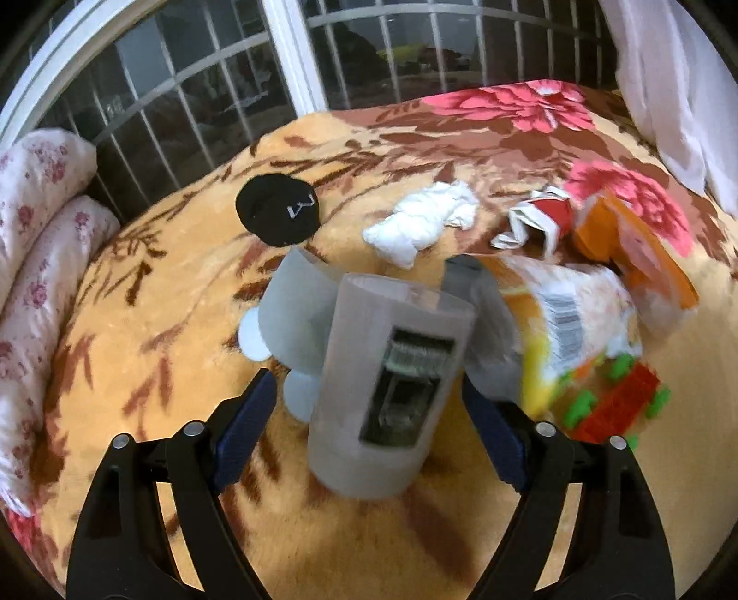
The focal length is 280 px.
Let me know the depth of the spot at pixel (459, 233).
A. 0.11 meters
B. 0.19 meters
B. 0.19 meters
What's the camera's distance to the spot at pixel (459, 441)?
A. 0.08 meters
B. 0.11 meters
B. 0.11 meters
which one is more distant the spot at pixel (419, 272) or the grey cylindrical canister at (392, 393)
A. the spot at pixel (419, 272)
B. the grey cylindrical canister at (392, 393)
A. the spot at pixel (419, 272)
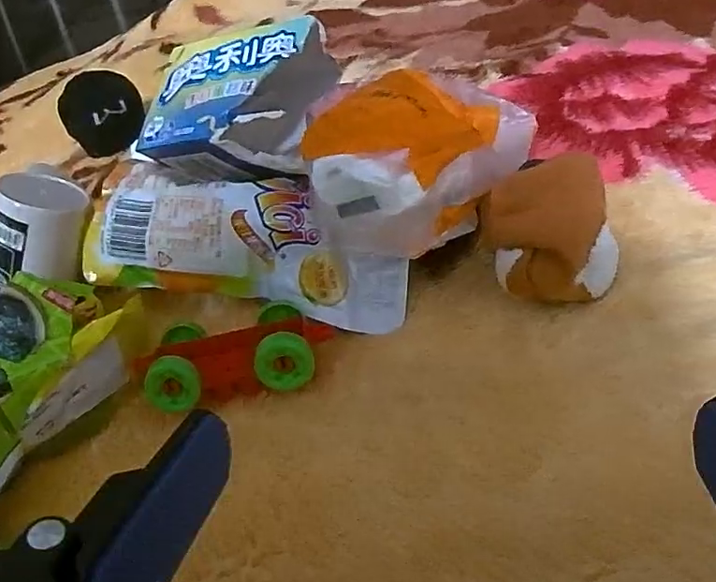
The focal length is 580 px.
Let me know the depth of the spot at pixel (197, 134).
A. 0.30 meters
B. 0.45 meters
C. 0.20 meters
C. 0.20 meters
What's the camera's distance to the blue biscuit box at (232, 88)?
A. 0.05 meters
B. 0.10 meters
C. 0.20 meters
C. 0.20 meters
which one is more distant the brown plush toy at (550, 238) or the yellow snack wrapper at (213, 238)
A. the yellow snack wrapper
B. the brown plush toy
A. the yellow snack wrapper
